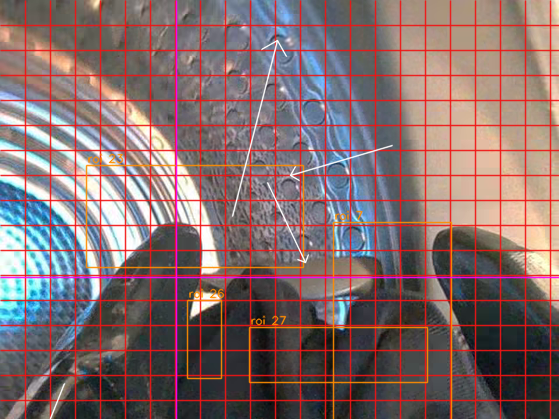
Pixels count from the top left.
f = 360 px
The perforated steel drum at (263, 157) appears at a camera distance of 36 cm.
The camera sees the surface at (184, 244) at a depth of 8 cm.
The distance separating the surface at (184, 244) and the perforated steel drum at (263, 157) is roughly 28 cm.
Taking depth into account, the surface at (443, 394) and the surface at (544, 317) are 3 cm apart.
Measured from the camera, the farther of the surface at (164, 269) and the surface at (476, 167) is the surface at (476, 167).
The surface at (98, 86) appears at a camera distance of 42 cm.
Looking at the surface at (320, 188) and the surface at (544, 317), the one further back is the surface at (320, 188).
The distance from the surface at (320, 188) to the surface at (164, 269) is 25 cm.
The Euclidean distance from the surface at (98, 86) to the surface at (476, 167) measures 43 cm.
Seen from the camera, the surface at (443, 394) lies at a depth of 8 cm.
